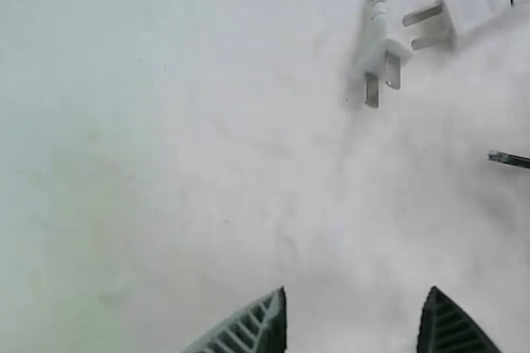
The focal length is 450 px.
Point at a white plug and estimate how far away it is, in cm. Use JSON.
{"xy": [382, 58], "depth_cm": 17.1}
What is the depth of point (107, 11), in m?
0.20
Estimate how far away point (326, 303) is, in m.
0.17
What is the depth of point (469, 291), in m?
0.16
